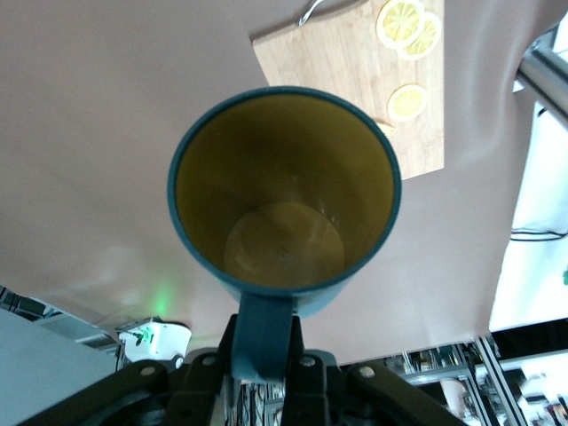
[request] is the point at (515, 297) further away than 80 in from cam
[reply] No
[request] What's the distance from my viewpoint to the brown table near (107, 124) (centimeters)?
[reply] 52.2 cm
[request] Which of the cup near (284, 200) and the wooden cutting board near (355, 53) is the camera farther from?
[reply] The wooden cutting board
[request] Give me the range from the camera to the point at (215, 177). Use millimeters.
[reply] 160 mm
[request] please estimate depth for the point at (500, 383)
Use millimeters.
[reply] 1253 mm
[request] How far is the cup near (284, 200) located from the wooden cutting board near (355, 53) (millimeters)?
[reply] 338 mm
